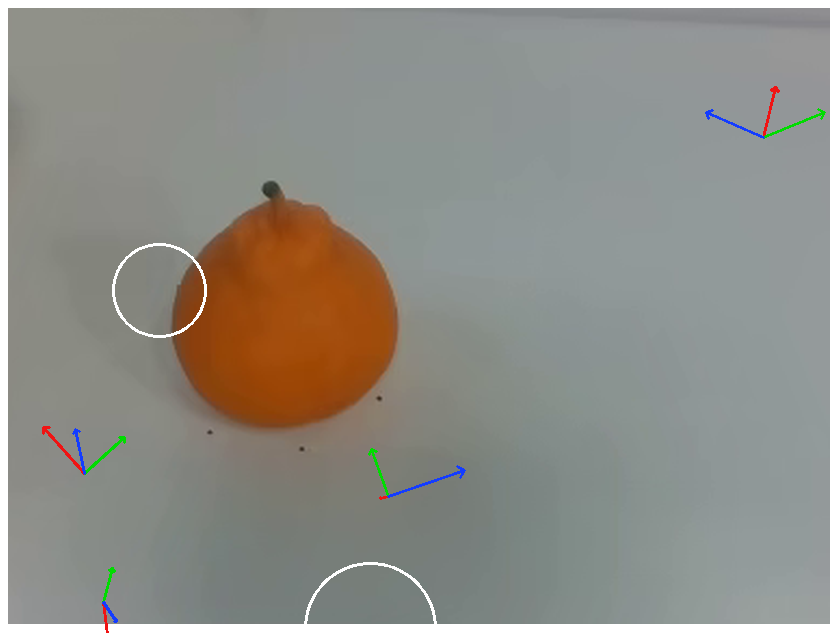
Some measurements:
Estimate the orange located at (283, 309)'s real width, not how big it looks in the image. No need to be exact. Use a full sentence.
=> The estimated width of the orange located at (283, 309) is 8 centimetres.
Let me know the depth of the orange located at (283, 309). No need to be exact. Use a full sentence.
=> The orange located at (283, 309) has a depth from the camera of 47 centimetres.
